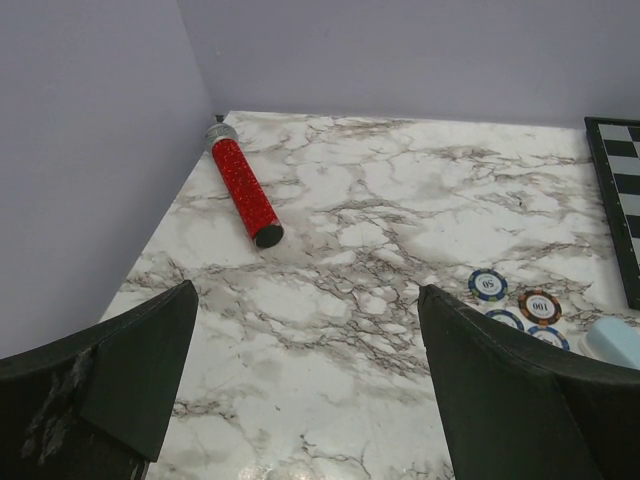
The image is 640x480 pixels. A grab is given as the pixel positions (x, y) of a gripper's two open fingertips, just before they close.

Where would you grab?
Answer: [[221, 197], [264, 183]]

